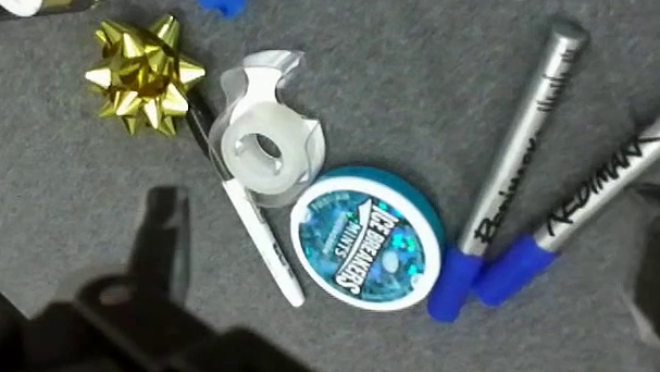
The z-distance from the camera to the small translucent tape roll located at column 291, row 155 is 0.399 m.
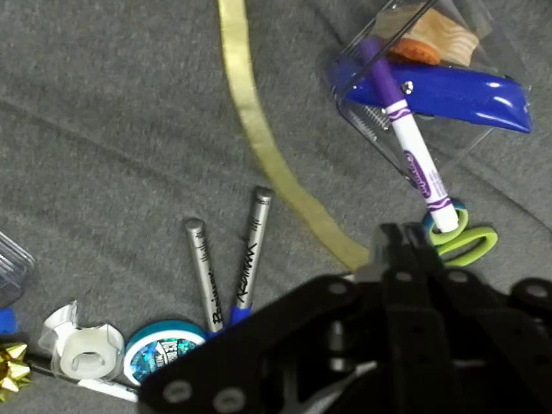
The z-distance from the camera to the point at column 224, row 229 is 0.402 m.
